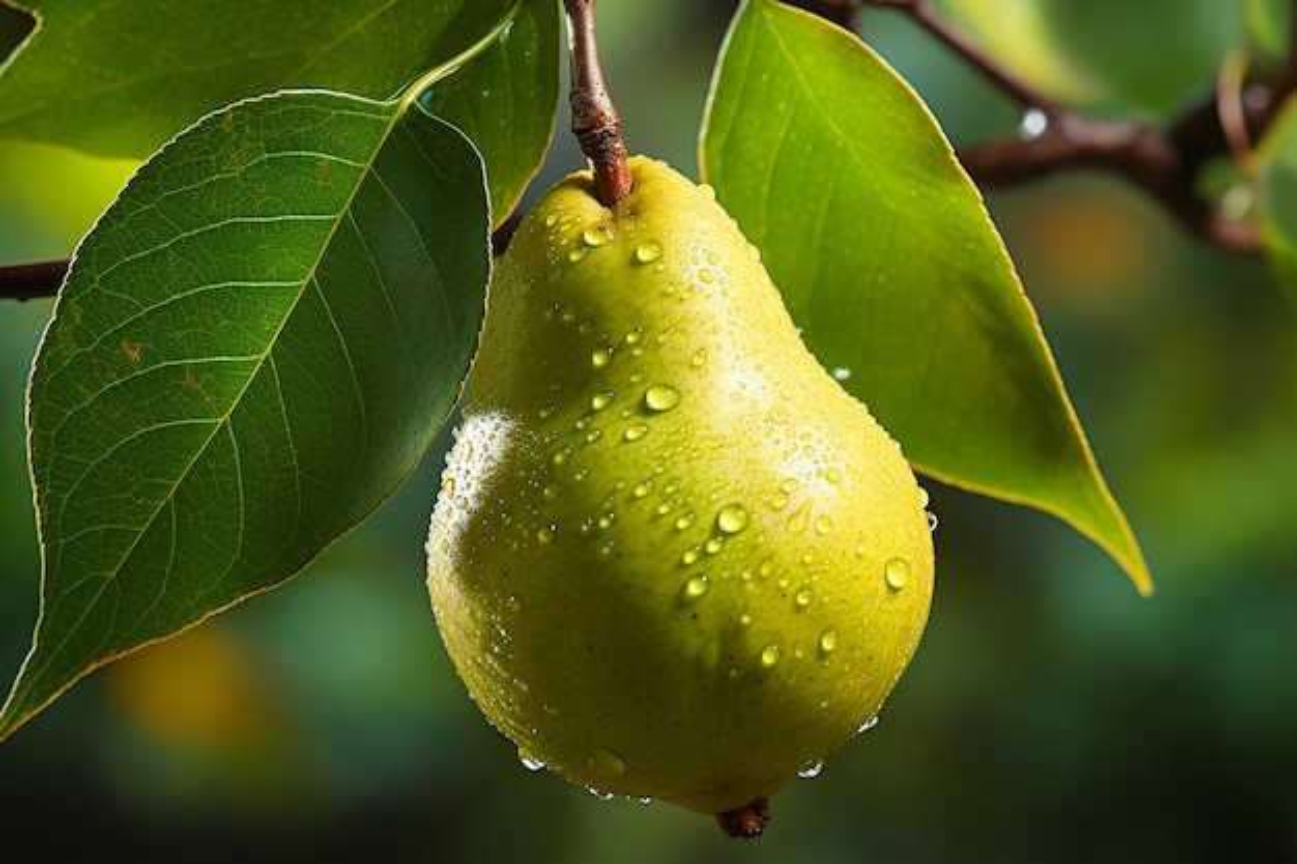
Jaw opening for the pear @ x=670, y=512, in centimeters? 6.7 cm
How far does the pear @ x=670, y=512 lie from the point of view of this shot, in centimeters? 33.9 cm
